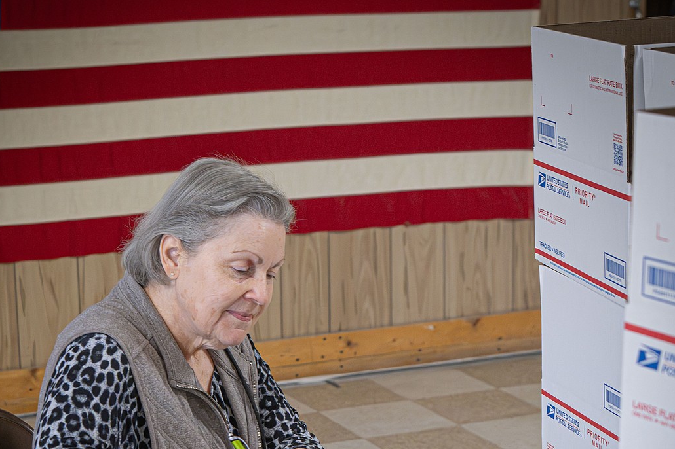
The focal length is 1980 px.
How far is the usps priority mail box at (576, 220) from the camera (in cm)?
291.1
